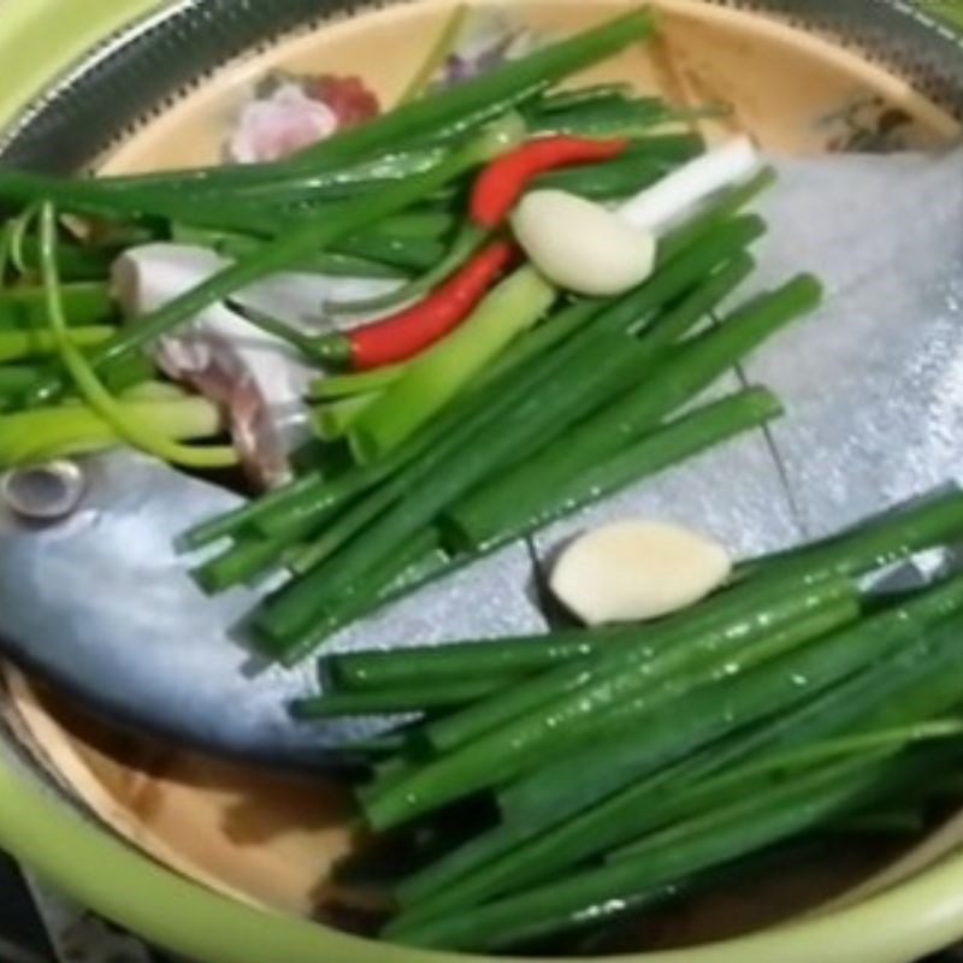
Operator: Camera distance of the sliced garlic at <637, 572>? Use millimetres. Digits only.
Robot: 729
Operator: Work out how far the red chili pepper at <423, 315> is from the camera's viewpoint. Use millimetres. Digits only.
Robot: 753
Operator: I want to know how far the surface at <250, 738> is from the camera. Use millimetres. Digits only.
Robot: 725
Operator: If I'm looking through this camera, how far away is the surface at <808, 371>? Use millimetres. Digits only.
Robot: 758
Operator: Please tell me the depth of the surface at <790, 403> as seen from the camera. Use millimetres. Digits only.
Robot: 755
